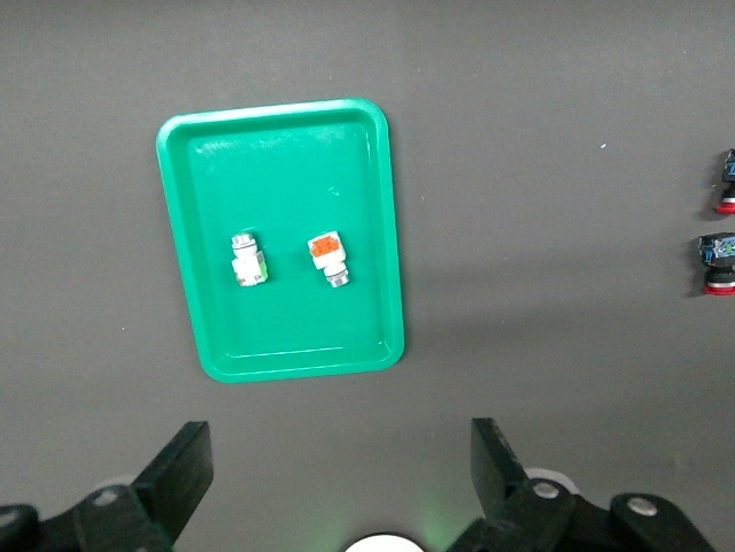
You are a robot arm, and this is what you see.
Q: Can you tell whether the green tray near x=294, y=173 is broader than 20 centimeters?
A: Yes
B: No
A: A
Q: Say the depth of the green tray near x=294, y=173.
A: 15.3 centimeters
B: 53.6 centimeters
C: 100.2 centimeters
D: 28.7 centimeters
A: B
